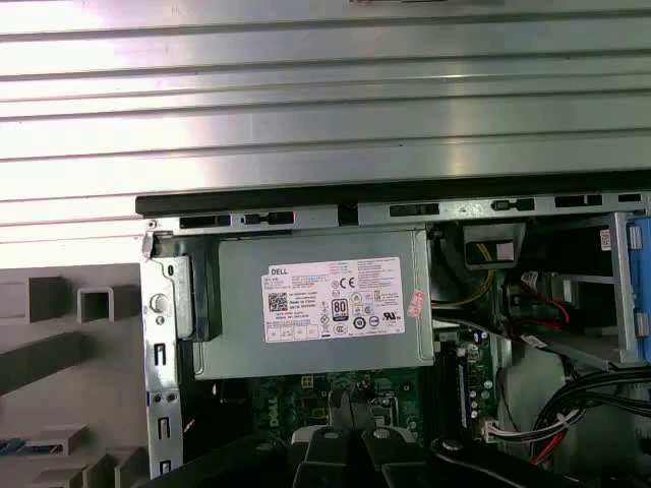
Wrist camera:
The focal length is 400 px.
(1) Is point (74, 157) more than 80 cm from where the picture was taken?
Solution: no
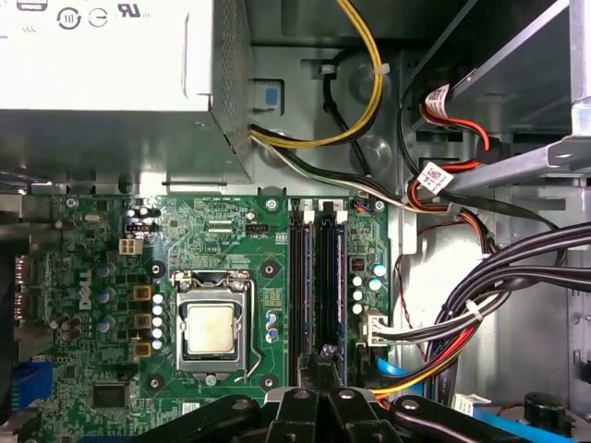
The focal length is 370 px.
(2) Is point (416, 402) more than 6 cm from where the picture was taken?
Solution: yes
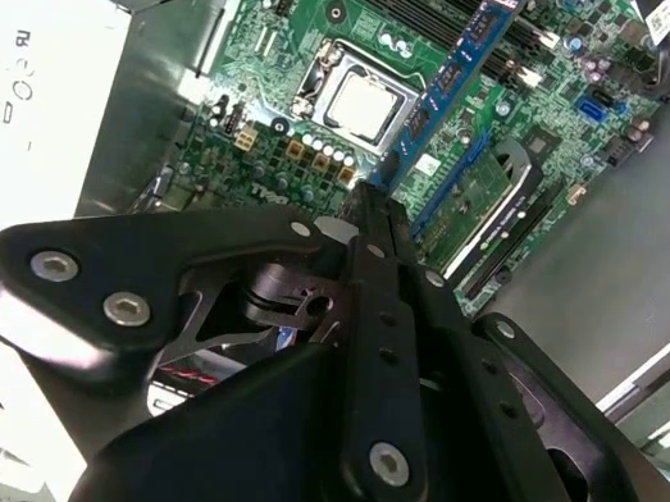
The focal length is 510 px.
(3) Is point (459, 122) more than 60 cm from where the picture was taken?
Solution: no
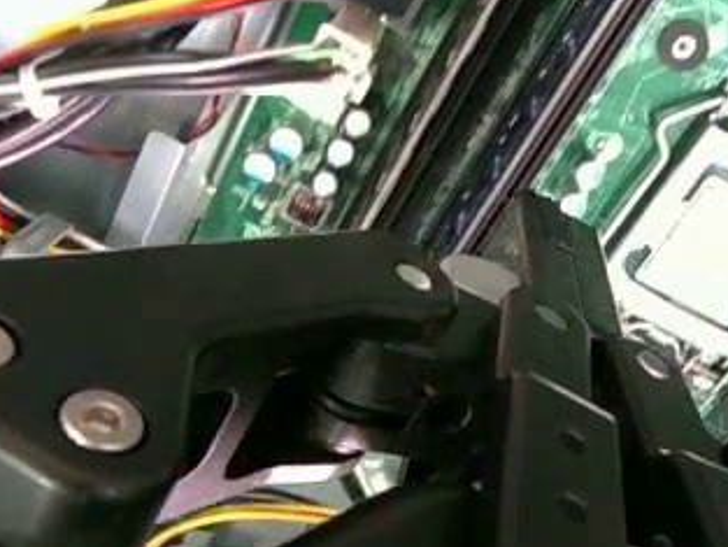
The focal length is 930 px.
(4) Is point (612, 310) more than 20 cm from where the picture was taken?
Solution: no
